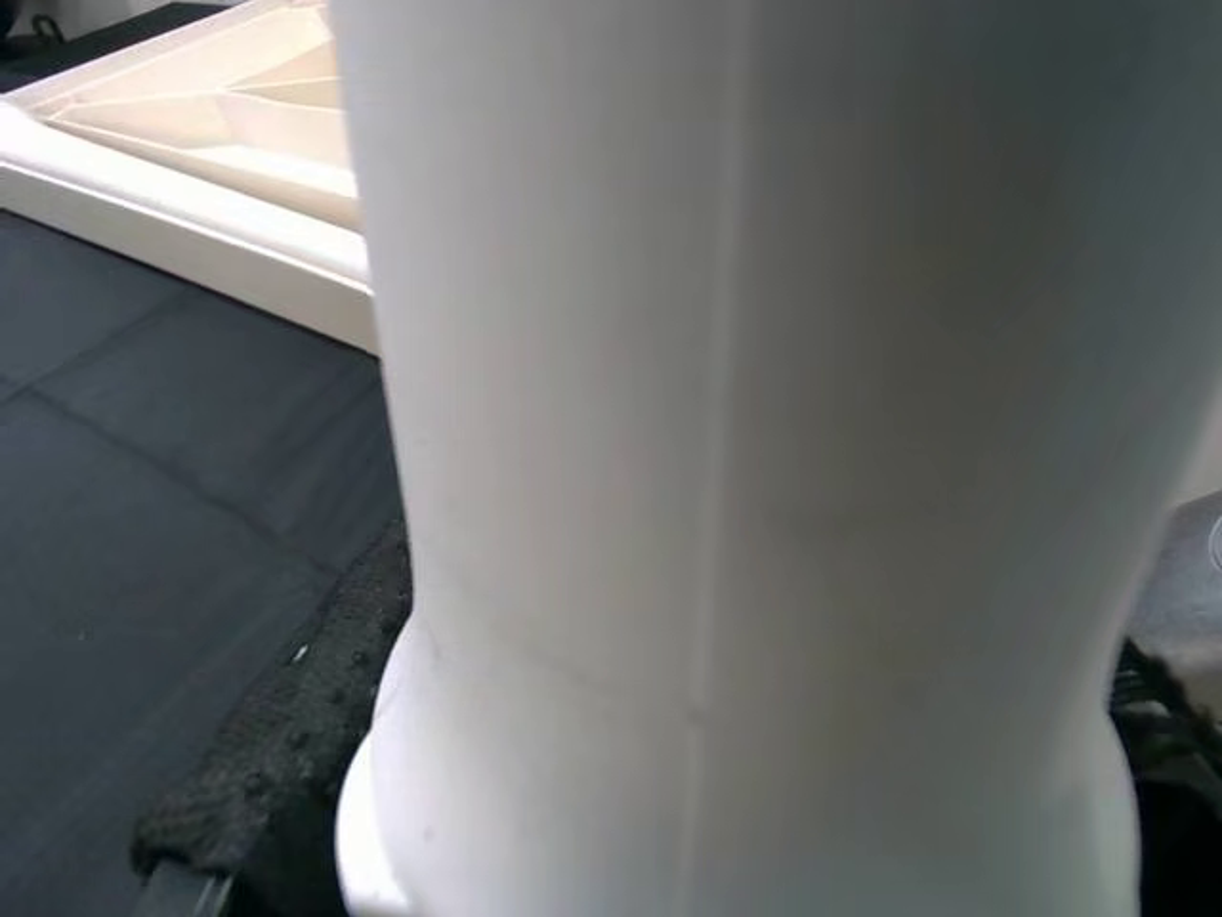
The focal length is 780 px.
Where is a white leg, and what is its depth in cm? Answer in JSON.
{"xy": [799, 316], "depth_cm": 4.4}
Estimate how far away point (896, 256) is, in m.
0.043
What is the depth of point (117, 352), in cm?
33.5
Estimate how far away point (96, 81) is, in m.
0.483
